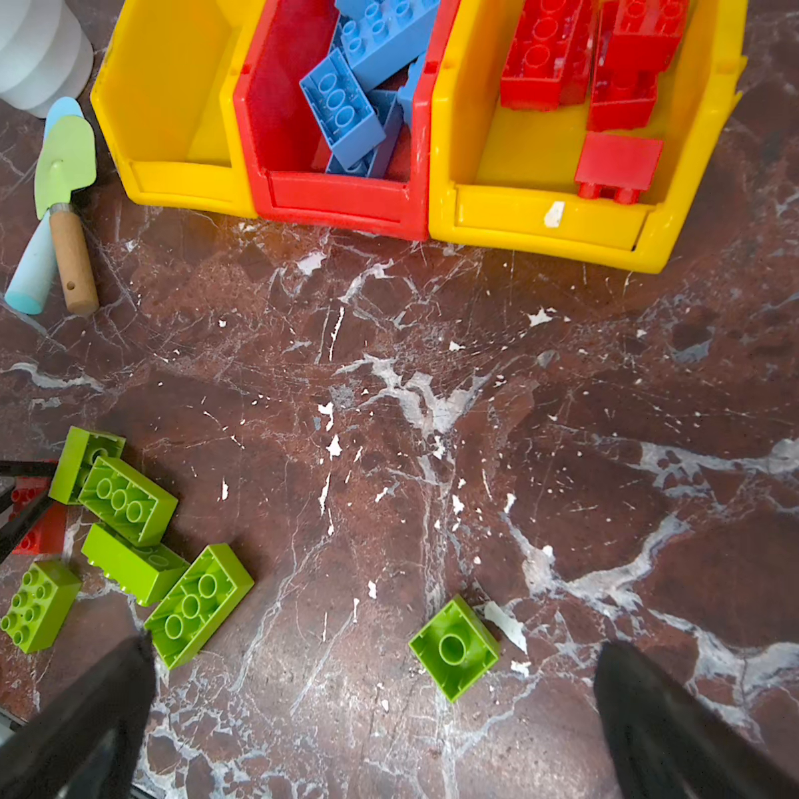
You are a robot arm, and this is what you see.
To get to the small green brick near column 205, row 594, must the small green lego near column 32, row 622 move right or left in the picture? right
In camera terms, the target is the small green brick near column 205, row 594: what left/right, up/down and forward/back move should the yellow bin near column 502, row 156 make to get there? 0.181 metres left, 0.251 metres down, 0.009 metres back
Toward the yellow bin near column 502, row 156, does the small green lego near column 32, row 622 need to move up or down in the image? up
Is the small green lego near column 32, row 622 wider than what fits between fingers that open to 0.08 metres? no
